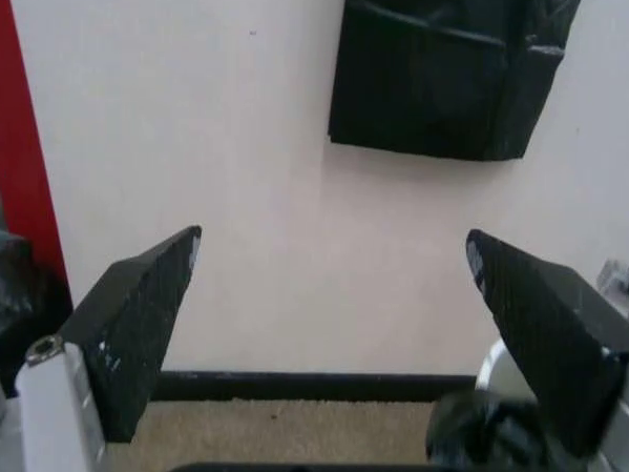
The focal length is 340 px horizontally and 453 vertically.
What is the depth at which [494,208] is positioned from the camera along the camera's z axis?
571 millimetres

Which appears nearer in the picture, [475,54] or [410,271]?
[475,54]

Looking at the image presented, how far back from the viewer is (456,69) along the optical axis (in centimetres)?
43.7

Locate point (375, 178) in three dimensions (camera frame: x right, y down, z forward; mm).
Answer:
(94, -66, 525)

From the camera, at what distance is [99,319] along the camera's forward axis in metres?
0.08

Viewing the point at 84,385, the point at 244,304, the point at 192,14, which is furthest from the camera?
the point at 244,304

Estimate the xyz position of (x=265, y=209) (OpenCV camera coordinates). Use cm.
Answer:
(-7.5, -3.0, 52.0)

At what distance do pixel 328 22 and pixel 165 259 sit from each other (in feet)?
1.30

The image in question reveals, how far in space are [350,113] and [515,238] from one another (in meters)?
0.36

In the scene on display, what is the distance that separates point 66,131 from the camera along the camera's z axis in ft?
1.45

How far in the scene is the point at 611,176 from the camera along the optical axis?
0.57 m

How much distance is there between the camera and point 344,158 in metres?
0.51

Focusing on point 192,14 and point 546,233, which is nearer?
point 192,14

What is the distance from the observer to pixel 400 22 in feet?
1.33

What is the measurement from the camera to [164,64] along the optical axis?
0.42 meters

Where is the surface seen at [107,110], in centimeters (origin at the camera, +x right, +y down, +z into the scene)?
(-27.3, -12.4, 43.7)

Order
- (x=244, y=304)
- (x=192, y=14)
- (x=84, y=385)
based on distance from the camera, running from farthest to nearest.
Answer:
(x=244, y=304), (x=192, y=14), (x=84, y=385)

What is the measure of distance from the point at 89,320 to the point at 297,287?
0.51 meters

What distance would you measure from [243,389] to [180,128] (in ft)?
1.28

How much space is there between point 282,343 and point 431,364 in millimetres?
308

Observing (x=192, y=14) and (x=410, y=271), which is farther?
(x=410, y=271)

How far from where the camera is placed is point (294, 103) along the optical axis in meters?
0.47

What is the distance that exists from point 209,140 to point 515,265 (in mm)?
434
